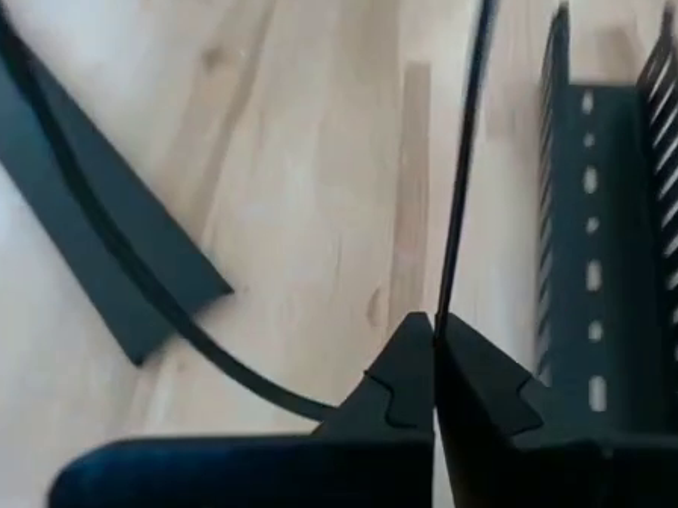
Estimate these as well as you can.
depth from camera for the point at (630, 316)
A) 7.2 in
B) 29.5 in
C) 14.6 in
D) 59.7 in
A) 7.2 in
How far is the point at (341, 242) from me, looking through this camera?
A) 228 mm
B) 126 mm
A) 228 mm
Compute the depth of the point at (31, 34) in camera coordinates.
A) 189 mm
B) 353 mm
B) 353 mm
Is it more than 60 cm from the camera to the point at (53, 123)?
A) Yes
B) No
B) No
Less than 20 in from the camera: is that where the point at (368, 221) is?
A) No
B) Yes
B) Yes
